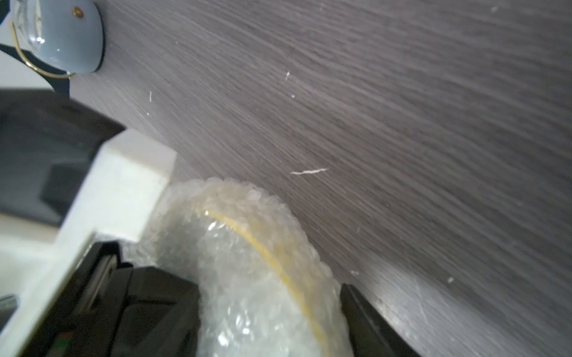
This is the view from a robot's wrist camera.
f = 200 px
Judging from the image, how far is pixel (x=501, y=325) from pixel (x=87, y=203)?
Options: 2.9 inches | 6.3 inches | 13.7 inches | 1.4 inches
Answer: 6.3 inches
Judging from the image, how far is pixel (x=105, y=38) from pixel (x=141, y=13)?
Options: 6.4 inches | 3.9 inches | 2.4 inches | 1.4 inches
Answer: 3.9 inches
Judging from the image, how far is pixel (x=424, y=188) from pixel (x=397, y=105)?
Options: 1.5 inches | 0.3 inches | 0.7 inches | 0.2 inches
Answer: 1.5 inches
